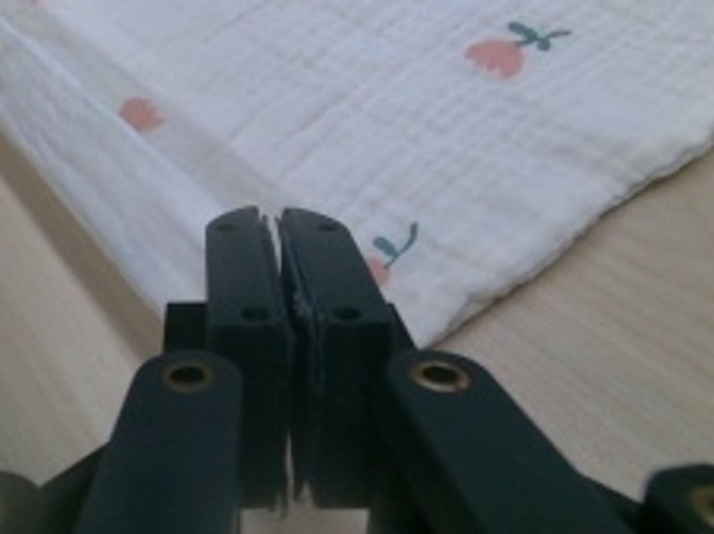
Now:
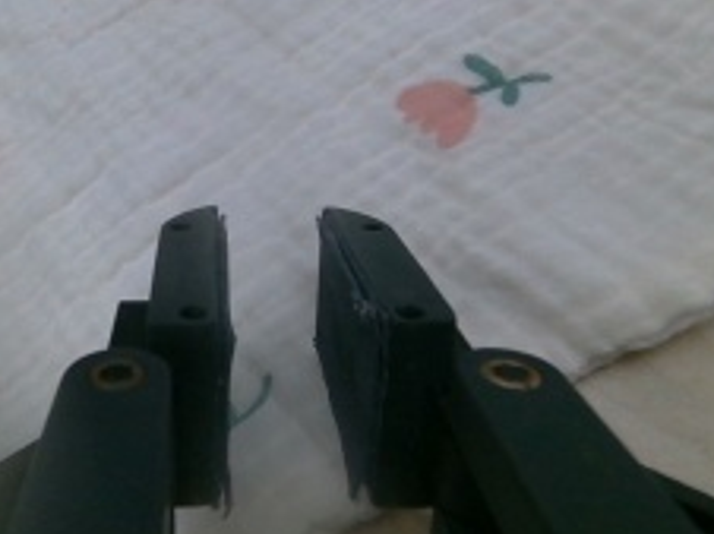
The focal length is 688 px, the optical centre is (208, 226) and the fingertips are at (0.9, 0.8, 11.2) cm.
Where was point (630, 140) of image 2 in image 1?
[631, 63]
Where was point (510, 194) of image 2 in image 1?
[557, 100]
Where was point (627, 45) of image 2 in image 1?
[618, 9]
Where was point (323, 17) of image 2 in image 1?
[399, 8]
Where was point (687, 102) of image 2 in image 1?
[664, 39]
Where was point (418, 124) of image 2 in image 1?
[484, 66]
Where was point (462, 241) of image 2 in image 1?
[531, 130]
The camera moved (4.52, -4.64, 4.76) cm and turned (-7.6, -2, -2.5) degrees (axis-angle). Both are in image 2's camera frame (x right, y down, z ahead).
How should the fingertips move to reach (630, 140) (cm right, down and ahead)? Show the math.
In image 1: (631, 63)
Lens distortion: small
Without the rotation = (631, 63) rotated by (7.6, 2, 2.5) degrees = (692, -21)
Parallax in y = -21 - 140 = -161 px
Pixels from centre = -21 - 226 = -247 px
Depth = (focal length × move down - pixels from centre × move ahead) / parallax = (688 × (-4.64) - (-247) × 4.76) / (-161) = (-3192.32 - (-1175.72)) / (-161) = -2016.6 / (-161) = 12.5 cm
Right of the camera = (x - centre x) × depth / focal length = (630 - 208) × 12.5 / 688 = 7.7 cm
Down from the camera = (y - centre y) × depth / focal length = (140 - 226) × 12.5 / 688 = -1.6 cm
Offset = (right, down, depth) - fingertips = (7.7, -1.6, 12.5) - (0.9, 0.8, 11.2) = (6.8, -2.4, 1.3) cm
Between the fingers? no
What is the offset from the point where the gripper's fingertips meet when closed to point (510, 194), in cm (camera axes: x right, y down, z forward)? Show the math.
In image 1: (557, 100)
Lens distortion: small
Without the rotation = (557, 100) rotated by (7.6, 2, 2.5) degrees = (608, 16)
Parallax in y = 16 - 194 = -178 px
Pixels from centre = 16 - 226 = -210 px
Depth = (focal length × move down - pixels from centre × move ahead) / parallax = (688 × (-4.64) - (-210) × 4.76) / (-178) = (-3192.32 - (-999.6)) / (-178) = -2192.72 / (-178) = 12.3 cm
Right of the camera = (x - centre x) × depth / focal length = (510 - 208) × 12.3 / 688 = 5.4 cm
Down from the camera = (y - centre y) × depth / focal length = (194 - 226) × 12.3 / 688 = -0.6 cm
Offset = (right, down, depth) - fingertips = (5.4, -0.6, 12.3) - (0.9, 0.8, 11.2) = (4.5, -1.4, 1.1) cm
Between the fingers? maybe
